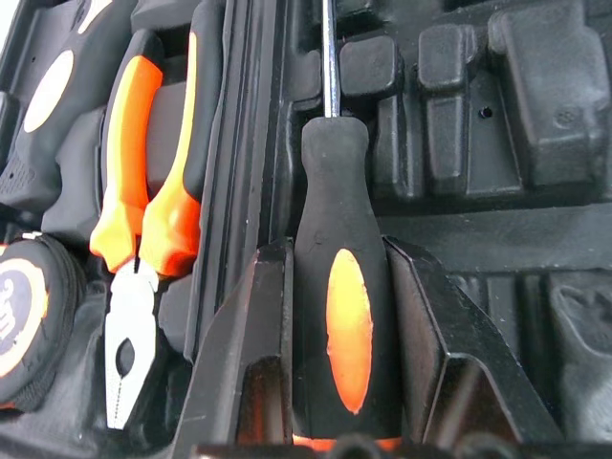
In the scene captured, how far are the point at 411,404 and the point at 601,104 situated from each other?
81 mm

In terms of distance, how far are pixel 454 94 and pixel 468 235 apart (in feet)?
0.125

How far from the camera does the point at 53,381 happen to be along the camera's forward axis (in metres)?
0.128

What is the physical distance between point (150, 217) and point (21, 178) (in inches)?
2.88

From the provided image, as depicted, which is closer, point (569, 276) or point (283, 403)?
point (283, 403)

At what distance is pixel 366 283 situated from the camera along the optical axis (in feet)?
0.257

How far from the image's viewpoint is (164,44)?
6.01 inches

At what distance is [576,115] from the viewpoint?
8.8cm

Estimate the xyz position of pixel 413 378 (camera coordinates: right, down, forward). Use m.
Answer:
(0.020, 0.027, 0.069)

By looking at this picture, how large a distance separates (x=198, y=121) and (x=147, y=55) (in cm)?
4.9

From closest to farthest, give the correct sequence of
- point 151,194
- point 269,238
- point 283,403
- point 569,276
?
point 283,403 < point 569,276 < point 269,238 < point 151,194

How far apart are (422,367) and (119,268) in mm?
104

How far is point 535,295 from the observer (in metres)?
0.088

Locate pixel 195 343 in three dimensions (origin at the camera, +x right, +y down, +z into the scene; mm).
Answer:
(-30, 31, 104)

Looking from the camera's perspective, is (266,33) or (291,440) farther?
(266,33)

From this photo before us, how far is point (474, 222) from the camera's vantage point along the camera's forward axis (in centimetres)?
10.2

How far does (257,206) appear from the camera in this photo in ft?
0.350

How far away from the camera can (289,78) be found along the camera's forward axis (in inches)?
4.67

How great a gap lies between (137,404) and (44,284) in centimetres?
5.7

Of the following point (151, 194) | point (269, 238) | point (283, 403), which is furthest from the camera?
point (151, 194)

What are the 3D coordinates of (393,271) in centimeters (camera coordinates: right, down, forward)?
(2.0, 0.9, 8.3)

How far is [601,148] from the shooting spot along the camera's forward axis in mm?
86

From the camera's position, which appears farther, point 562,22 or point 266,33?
point 266,33
